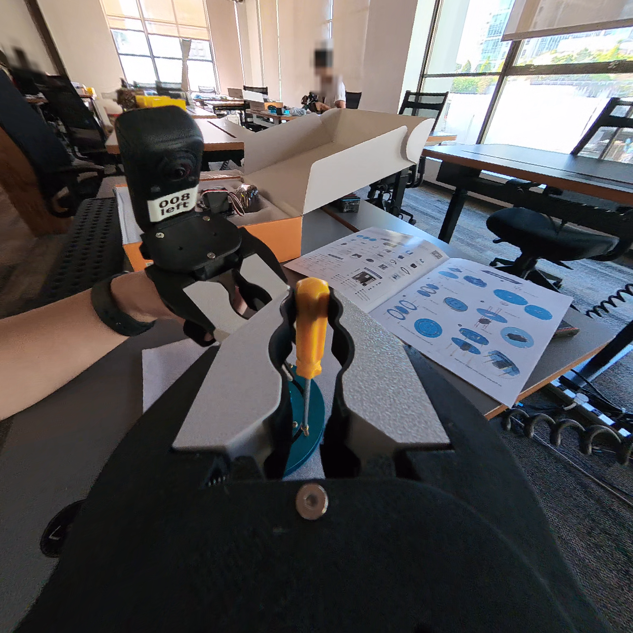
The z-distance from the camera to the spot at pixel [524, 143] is 283.6 centimetres.
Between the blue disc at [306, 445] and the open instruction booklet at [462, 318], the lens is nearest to the blue disc.
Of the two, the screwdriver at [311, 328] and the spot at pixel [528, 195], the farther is the spot at pixel [528, 195].
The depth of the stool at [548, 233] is 132.8 centimetres.
